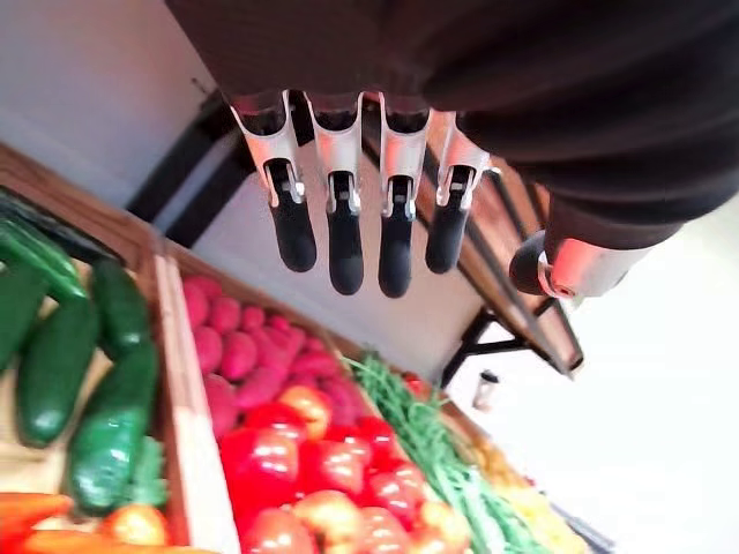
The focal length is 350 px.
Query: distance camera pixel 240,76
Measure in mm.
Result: 81
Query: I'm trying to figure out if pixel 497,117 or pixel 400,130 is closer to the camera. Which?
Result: pixel 497,117
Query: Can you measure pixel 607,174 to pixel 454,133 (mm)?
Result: 64
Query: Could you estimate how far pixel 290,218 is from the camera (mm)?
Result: 140
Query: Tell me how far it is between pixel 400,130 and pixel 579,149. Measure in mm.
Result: 69
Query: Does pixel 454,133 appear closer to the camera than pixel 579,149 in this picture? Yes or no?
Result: no
